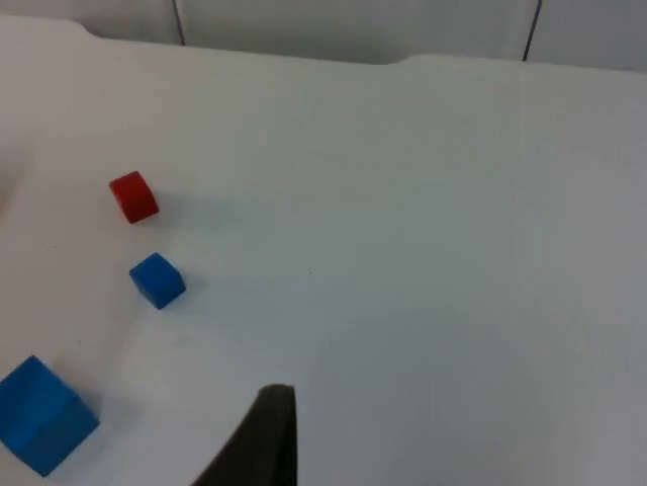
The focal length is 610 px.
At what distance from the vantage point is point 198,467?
42.3 cm

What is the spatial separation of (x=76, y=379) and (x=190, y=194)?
0.196 meters

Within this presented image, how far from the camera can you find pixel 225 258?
530 millimetres

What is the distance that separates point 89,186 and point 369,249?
0.889 feet

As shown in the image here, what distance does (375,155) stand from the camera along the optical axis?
1.980ft

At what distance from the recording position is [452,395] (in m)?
0.451

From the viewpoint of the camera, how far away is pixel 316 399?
17.74 inches

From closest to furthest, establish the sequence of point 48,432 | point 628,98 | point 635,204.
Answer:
1. point 48,432
2. point 635,204
3. point 628,98

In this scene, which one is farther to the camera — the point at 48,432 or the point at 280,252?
the point at 280,252

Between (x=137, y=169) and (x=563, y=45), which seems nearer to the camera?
(x=137, y=169)

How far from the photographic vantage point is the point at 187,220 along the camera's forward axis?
1.828 ft

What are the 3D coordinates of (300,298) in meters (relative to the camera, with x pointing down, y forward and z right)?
(0.031, 0.505, -0.018)

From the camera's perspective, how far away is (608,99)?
648mm

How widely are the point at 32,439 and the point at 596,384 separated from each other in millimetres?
387

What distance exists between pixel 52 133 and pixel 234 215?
0.731 feet

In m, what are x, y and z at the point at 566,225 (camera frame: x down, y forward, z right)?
(-0.031, 0.546, 0.215)

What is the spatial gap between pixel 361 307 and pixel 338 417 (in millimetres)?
95

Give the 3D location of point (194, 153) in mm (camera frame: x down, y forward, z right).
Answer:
(-106, 609, -126)

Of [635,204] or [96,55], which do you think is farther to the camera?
[96,55]

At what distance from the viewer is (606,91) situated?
0.656m

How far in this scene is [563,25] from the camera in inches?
25.81

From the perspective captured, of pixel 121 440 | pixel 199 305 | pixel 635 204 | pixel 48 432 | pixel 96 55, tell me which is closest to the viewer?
pixel 48 432

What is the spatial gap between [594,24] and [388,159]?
269mm
